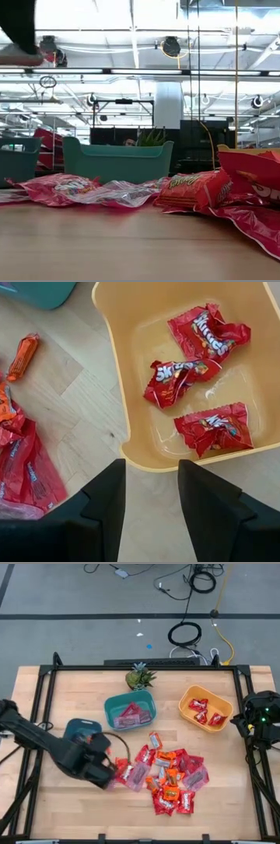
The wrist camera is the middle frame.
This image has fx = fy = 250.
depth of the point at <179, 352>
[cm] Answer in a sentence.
In this image, the depth of the point at <179, 352> is roughly 28.5 cm.
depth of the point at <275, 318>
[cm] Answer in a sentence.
In this image, the depth of the point at <275, 318> is roughly 19.2 cm.
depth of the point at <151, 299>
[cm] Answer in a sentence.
In this image, the depth of the point at <151, 299> is roughly 28.1 cm.
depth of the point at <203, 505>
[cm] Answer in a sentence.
In this image, the depth of the point at <203, 505> is roughly 7.8 cm.
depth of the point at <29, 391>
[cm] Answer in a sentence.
In this image, the depth of the point at <29, 391> is roughly 33.6 cm.
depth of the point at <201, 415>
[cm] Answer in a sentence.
In this image, the depth of the point at <201, 415> is roughly 25.4 cm.
